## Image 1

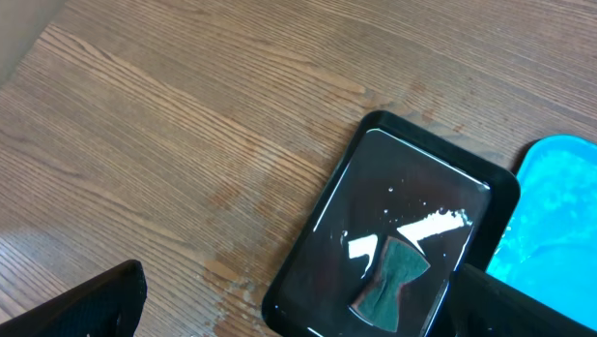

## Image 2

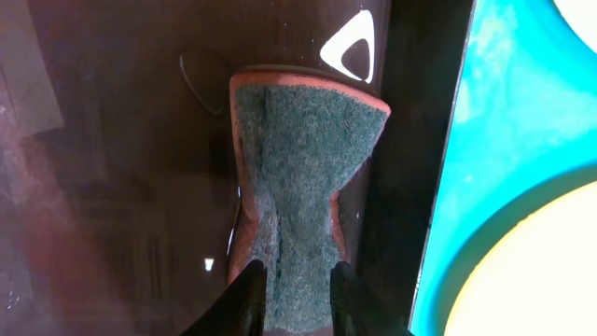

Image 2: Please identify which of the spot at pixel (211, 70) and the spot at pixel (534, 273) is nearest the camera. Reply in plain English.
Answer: The spot at pixel (211, 70), I think.
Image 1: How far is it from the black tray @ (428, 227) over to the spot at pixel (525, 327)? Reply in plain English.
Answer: Somewhere around 32.4 cm.
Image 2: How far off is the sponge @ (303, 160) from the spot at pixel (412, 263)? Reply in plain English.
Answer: 5.0 cm
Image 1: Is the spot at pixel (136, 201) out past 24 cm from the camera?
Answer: Yes.
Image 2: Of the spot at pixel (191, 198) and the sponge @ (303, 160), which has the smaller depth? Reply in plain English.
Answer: That would be the sponge @ (303, 160).
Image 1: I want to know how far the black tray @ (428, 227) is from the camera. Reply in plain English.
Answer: I'd estimate 37.0 cm.
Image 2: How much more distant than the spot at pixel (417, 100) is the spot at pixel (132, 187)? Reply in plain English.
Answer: 2.6 cm farther.
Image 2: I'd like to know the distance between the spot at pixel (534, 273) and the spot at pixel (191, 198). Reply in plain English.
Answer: I'd say 16.6 cm.
